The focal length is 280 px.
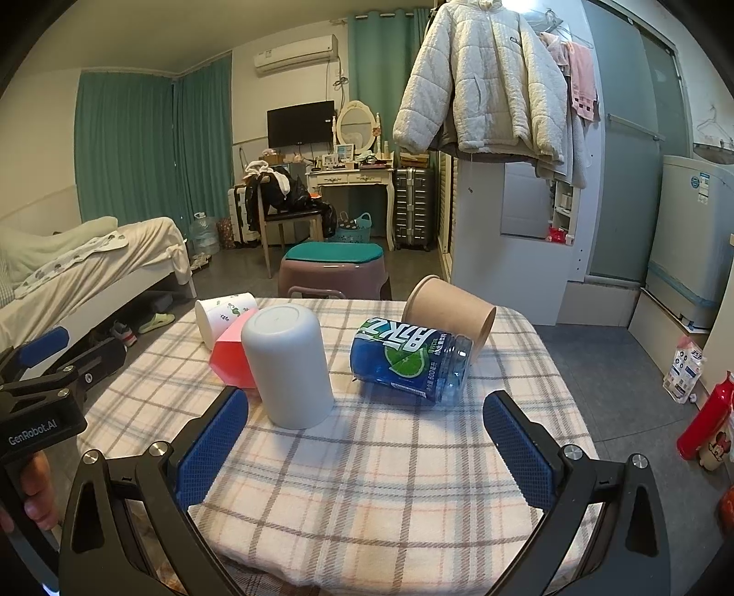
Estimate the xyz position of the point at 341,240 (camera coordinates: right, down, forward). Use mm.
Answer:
(-182, -476, 1937)

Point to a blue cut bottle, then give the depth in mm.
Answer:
(411, 360), 246 mm

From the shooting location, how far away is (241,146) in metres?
2.62

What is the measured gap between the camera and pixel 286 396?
22.5 cm

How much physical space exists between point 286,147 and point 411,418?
3.01m

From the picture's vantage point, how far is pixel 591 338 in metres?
1.16

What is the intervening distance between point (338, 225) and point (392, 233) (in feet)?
1.97

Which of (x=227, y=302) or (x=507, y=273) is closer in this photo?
(x=227, y=302)

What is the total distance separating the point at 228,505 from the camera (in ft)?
0.54

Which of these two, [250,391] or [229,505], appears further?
[250,391]

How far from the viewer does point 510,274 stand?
3.943 feet

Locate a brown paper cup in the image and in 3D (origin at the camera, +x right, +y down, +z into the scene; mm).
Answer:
(452, 317), at (91, 10, 291)

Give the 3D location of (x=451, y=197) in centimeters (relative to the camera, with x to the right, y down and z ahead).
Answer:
(58.2, -76.6, 179.3)

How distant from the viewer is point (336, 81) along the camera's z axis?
2125 millimetres

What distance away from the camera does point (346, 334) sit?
1.255 ft

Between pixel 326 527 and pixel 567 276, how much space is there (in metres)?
1.46

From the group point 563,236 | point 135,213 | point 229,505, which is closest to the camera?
point 229,505

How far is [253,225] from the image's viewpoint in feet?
6.27

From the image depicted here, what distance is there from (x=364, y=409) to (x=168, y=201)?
395.2 cm
